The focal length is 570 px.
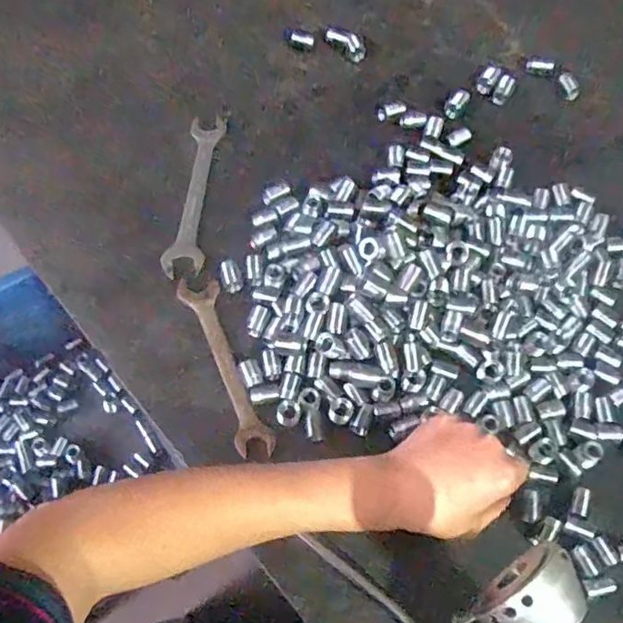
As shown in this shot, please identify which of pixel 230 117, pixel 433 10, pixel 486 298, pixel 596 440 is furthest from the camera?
pixel 433 10

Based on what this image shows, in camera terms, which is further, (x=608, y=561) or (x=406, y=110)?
(x=406, y=110)

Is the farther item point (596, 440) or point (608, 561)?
point (596, 440)

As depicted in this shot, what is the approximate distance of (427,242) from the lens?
52.4 centimetres

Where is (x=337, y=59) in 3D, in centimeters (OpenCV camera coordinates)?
(2.7, -25.9, 67.7)

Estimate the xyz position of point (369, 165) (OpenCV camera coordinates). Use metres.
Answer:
(0.056, -0.134, 0.599)

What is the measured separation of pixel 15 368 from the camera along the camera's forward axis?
69.8 centimetres

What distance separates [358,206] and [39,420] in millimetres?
446

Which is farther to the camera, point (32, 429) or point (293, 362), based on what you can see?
point (32, 429)

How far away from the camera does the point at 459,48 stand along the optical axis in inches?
27.99

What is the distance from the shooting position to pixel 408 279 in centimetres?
49.2

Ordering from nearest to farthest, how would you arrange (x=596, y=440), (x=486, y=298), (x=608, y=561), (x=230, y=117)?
(x=608, y=561) → (x=596, y=440) → (x=486, y=298) → (x=230, y=117)

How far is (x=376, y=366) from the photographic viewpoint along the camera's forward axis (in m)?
0.475

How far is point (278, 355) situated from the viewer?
1.584 ft

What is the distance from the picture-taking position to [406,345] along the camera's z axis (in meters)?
0.481

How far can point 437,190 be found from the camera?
0.585 m

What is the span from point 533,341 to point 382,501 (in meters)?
0.233

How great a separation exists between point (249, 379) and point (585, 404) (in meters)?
0.285

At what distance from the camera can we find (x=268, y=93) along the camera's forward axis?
0.648m

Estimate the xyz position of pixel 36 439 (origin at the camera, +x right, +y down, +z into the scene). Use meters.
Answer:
(-0.324, 0.154, 0.645)

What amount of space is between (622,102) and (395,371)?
1.397 ft

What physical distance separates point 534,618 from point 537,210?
421 millimetres

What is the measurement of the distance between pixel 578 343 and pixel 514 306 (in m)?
0.066
